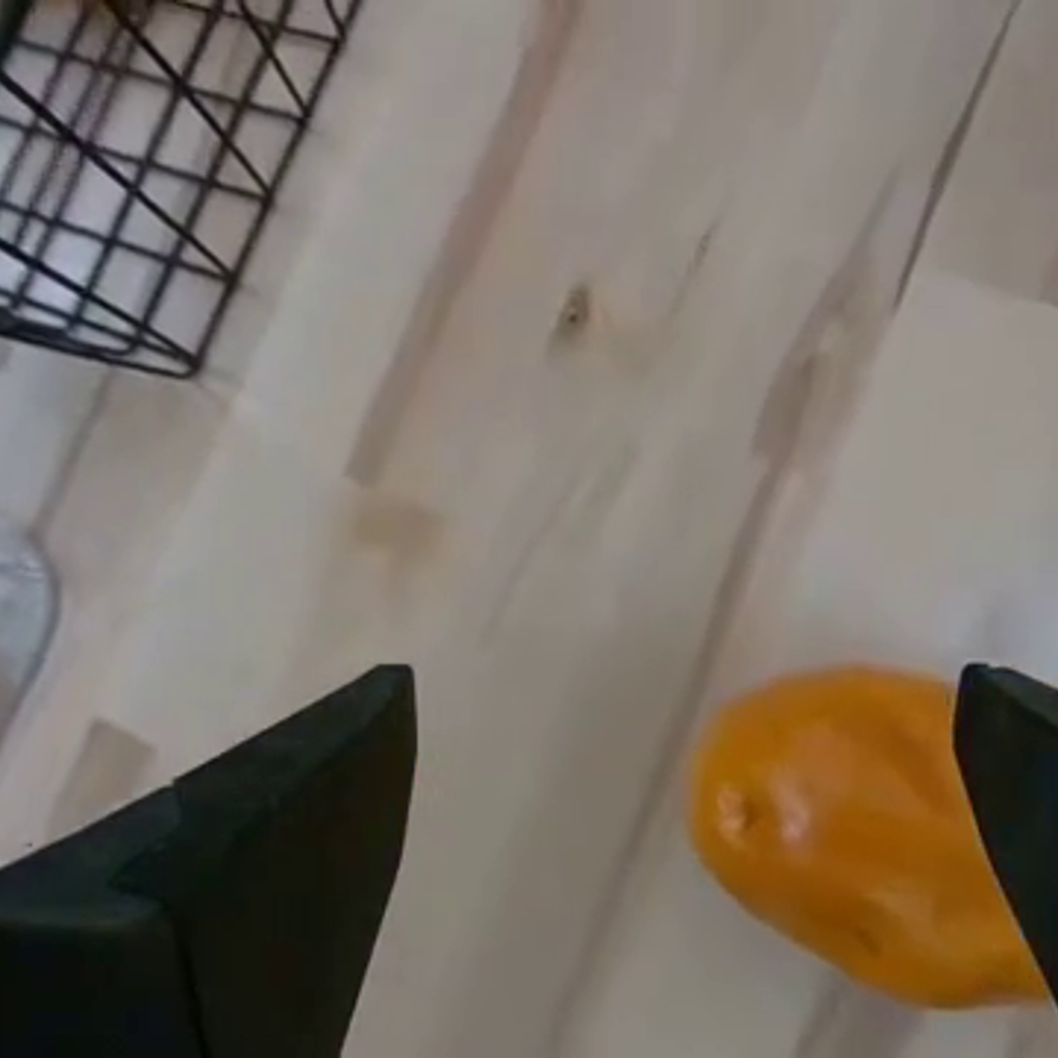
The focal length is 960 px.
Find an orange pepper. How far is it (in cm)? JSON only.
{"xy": [836, 839], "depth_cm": 18.9}
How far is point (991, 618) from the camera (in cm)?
23.9
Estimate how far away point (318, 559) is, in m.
0.280
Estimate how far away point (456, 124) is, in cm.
29.4
